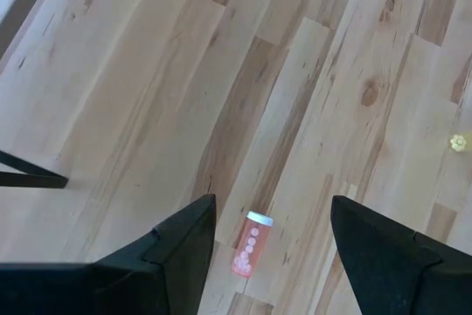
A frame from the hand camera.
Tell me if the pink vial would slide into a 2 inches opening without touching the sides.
yes
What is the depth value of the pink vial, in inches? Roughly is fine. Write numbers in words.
twelve inches
